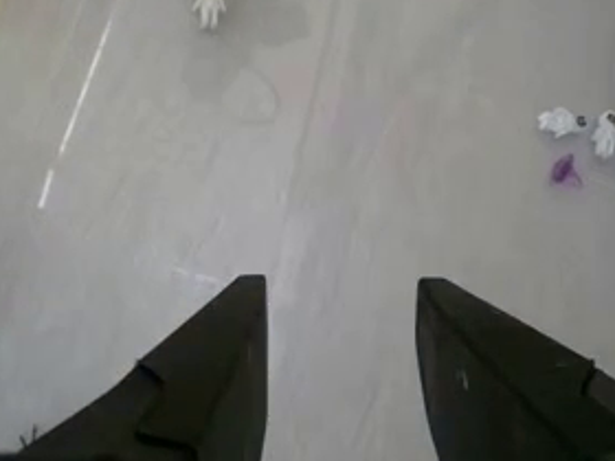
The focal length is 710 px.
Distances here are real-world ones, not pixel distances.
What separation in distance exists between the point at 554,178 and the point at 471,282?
102 mm

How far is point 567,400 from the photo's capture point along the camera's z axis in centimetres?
7.0

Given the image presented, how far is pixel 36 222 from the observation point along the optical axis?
1.254ft

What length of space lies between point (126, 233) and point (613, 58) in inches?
15.12

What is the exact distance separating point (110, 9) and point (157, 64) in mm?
45

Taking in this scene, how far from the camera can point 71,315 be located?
37.6cm

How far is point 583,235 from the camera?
1.598ft

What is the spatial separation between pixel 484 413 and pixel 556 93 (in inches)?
18.60

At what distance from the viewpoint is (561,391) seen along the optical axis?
72 mm

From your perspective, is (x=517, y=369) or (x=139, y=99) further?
(x=139, y=99)

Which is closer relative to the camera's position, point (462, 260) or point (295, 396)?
point (295, 396)

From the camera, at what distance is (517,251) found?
468 millimetres

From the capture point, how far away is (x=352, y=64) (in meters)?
0.466

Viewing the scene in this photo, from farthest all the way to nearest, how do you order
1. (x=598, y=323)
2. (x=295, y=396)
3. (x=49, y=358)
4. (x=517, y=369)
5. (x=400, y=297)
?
(x=598, y=323), (x=400, y=297), (x=295, y=396), (x=49, y=358), (x=517, y=369)

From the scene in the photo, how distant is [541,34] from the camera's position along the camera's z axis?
520mm

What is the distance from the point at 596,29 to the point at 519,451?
21.01 inches

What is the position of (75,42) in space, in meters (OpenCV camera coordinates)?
(-0.139, -0.112, 0.413)

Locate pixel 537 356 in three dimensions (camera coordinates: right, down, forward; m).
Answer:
(0.025, 0.014, 0.080)

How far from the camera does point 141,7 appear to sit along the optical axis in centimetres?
43.1

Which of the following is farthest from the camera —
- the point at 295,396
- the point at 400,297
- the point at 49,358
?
the point at 400,297

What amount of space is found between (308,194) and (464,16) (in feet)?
0.607

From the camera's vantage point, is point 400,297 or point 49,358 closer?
point 49,358

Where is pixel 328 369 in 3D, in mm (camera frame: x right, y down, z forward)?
(11, 79, 412)
